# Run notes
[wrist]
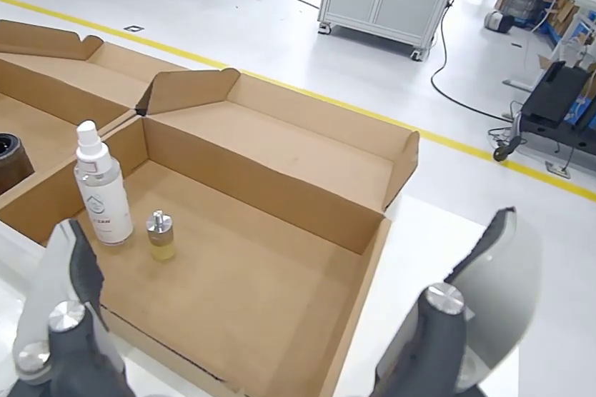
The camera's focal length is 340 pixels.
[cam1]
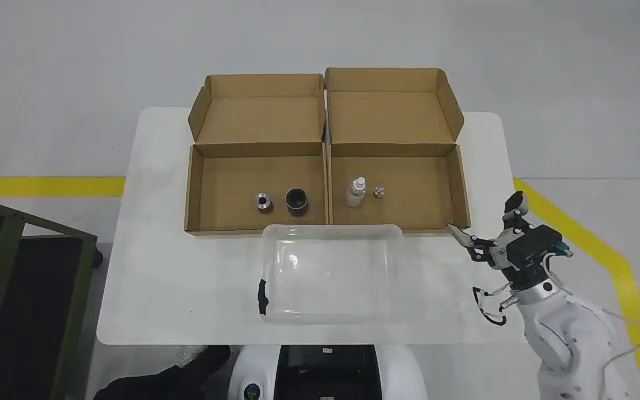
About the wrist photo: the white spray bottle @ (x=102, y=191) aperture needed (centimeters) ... 3.9
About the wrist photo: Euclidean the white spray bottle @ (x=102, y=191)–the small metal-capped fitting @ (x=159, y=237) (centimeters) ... 6.7
